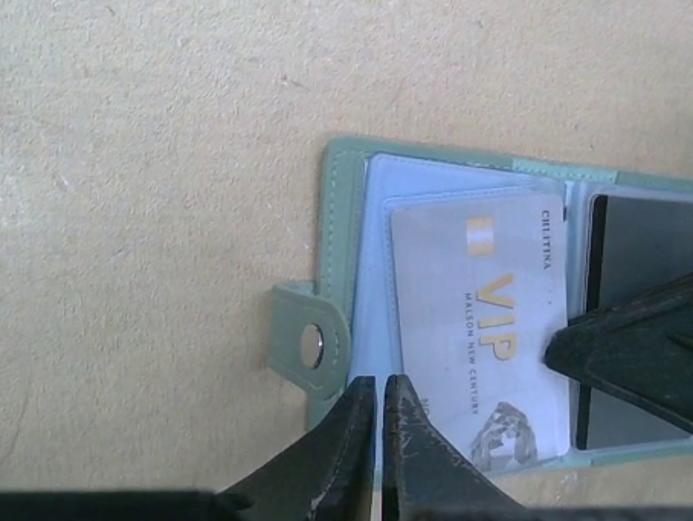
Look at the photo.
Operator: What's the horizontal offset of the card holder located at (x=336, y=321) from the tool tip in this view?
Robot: 1.0 centimetres to the left
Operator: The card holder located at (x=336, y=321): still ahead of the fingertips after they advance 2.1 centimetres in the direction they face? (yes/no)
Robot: No
